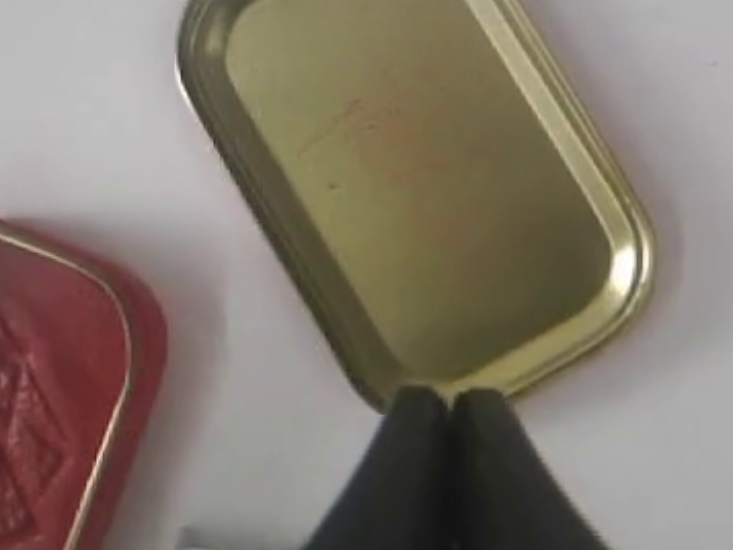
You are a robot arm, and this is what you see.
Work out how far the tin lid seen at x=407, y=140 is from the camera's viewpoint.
Roughly 10.6in from the viewpoint.
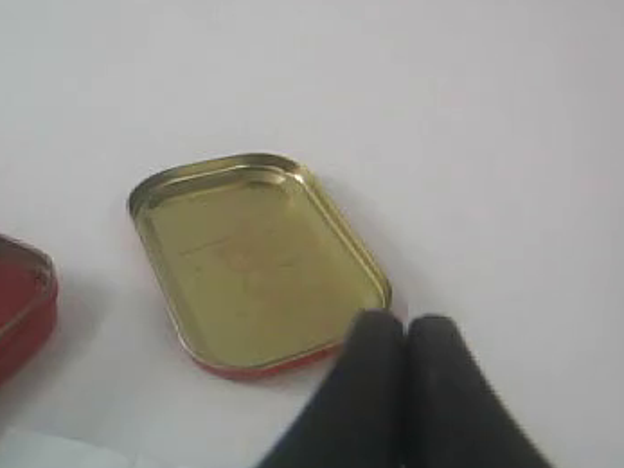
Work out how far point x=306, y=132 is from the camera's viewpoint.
Roughly 19.5in from the viewpoint.
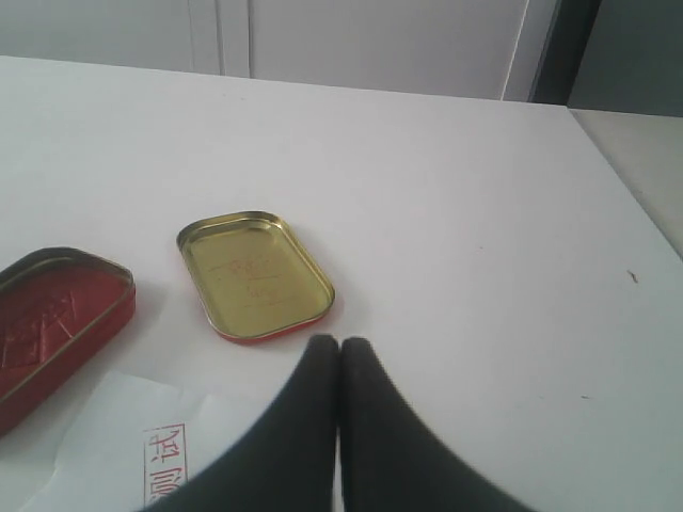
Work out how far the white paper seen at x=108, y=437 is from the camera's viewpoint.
Roughly 11.3in from the viewpoint.
